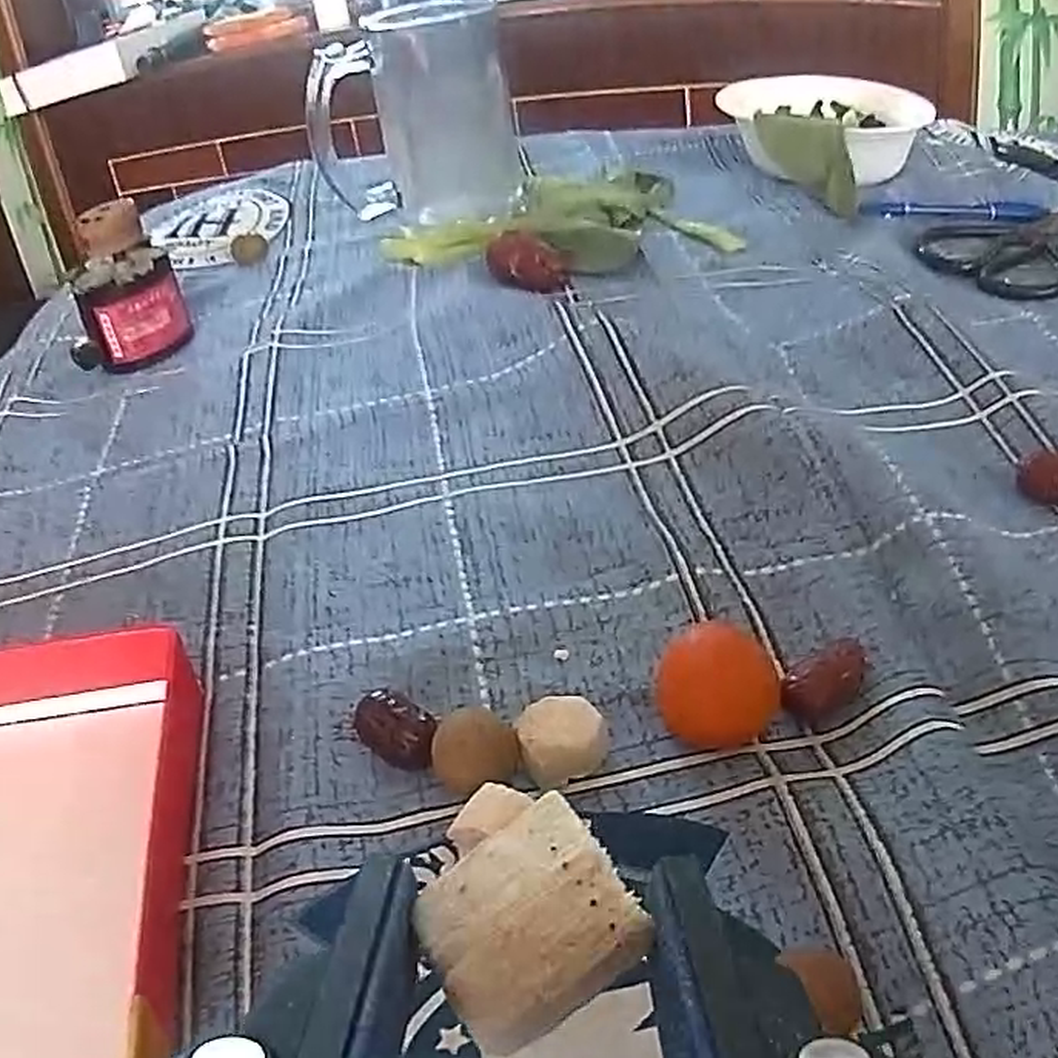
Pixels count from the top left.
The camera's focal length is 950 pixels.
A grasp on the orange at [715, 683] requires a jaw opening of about 32 millimeters.
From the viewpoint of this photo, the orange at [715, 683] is 233 millimeters away.
